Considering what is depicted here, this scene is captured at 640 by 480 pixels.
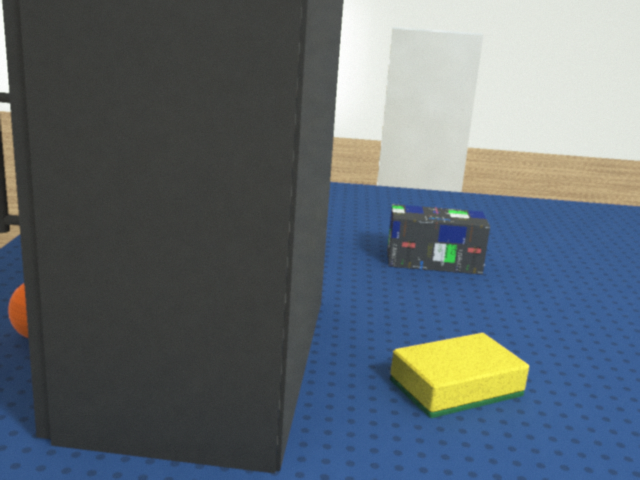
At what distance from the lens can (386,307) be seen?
880 millimetres

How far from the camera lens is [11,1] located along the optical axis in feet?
1.557

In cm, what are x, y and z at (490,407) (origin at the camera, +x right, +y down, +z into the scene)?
(16.2, 15.9, 68.6)

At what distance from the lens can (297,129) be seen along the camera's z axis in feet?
1.583

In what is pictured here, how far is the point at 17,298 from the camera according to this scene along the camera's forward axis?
721 mm

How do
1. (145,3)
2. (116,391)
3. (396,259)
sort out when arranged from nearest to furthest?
(145,3) → (116,391) → (396,259)

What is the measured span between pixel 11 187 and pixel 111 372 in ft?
11.288

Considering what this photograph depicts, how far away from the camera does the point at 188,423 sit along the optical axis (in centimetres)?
56.7

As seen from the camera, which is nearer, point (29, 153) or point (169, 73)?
point (169, 73)

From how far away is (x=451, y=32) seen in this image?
104.27 inches

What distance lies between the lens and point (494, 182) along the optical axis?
14.528ft

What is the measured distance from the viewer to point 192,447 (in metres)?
0.574

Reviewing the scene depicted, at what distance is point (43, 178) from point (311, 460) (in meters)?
0.305

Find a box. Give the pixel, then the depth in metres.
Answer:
(437,239), 0.987 metres

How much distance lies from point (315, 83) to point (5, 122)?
5.082 metres

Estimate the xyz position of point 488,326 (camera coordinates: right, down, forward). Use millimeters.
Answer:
(198, 102, 850)

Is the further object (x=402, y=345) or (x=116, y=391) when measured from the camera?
(x=402, y=345)

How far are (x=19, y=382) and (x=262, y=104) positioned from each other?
1.254 feet
